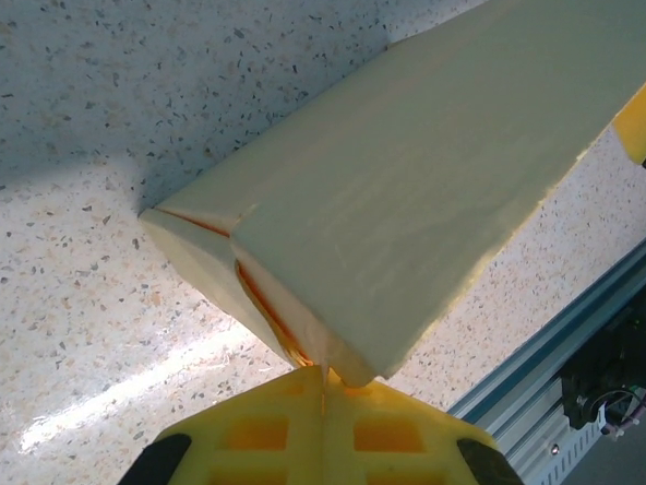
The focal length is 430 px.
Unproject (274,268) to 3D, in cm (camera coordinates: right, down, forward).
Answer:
(-1.0, 0.5, 8.5)

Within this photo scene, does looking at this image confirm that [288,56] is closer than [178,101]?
No

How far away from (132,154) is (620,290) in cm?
45.8

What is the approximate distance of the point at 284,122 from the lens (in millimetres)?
184

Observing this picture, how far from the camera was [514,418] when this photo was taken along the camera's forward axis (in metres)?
0.345

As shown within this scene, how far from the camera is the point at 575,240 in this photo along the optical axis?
357 millimetres

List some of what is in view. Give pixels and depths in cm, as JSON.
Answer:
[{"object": "box", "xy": [405, 191], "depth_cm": 9.3}]

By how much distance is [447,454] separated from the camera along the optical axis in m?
0.060

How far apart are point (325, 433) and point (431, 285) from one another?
33 mm

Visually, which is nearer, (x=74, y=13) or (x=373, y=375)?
(x=373, y=375)

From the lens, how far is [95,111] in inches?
5.99

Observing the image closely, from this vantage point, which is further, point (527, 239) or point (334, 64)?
point (527, 239)

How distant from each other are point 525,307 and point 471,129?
0.879ft

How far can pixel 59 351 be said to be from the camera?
158mm

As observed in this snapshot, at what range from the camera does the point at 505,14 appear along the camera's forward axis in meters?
0.128

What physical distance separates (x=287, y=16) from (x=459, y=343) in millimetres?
226

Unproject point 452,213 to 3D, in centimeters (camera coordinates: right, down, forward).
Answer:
(2.7, -0.6, 8.8)

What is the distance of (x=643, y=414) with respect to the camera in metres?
0.458
